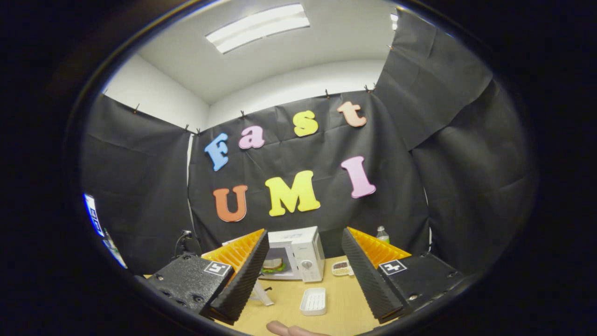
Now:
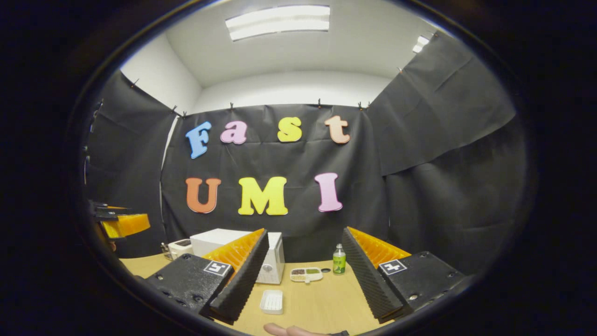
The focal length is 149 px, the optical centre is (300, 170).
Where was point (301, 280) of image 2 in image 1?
[344, 274]
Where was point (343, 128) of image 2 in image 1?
[357, 111]
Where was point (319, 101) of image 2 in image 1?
[326, 91]
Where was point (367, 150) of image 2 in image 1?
[386, 128]
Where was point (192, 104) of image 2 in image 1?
[203, 120]
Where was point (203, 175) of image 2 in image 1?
[229, 184]
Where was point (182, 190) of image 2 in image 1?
[210, 202]
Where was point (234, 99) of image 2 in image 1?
[244, 108]
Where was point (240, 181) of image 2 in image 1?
[267, 183]
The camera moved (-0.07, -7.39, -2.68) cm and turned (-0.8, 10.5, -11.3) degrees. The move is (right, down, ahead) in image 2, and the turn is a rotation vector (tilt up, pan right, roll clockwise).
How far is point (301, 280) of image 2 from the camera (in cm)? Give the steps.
Match in image 1: (344, 274)
Lens distortion: too large to triangulate
Depth by eye: about 52.2 cm
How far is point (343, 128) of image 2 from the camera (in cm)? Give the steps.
Match in image 1: (357, 111)
Lens distortion: too large to triangulate
Depth by eye: about 117.9 cm
